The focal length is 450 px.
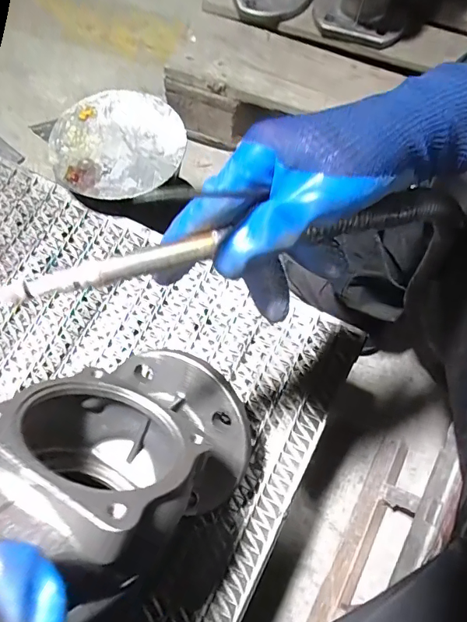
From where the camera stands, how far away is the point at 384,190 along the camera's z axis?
227mm

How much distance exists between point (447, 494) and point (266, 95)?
0.599m

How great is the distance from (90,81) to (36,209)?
0.453 metres

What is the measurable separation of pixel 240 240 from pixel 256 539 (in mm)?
336

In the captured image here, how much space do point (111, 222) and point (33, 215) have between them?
0.102 metres

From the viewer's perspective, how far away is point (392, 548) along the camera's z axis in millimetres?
619

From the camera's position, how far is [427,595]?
0.983 feet

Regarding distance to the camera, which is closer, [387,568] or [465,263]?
[465,263]

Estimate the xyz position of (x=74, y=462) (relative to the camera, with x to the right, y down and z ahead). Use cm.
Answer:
(-12.7, 12.1, 36.0)

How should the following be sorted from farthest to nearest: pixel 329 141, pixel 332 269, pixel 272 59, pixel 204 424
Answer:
pixel 272 59, pixel 204 424, pixel 332 269, pixel 329 141

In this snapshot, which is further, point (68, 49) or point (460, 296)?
point (68, 49)

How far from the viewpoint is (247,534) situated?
44.7 cm

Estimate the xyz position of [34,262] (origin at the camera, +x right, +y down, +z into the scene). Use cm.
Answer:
(-24.2, -5.9, 54.8)

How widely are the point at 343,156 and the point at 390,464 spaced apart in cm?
53.9

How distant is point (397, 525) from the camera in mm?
628

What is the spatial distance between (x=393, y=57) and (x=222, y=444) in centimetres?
69.3

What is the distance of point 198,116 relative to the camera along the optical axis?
2.552 feet

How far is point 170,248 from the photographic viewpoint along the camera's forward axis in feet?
0.807

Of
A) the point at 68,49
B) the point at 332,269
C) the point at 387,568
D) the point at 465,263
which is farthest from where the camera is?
the point at 68,49

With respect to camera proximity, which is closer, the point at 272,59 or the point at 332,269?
the point at 332,269

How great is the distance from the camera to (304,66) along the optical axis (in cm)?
71.1

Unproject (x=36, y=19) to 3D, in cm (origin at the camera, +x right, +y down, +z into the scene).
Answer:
(-39.6, -58.7, 90.5)

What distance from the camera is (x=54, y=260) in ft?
1.803
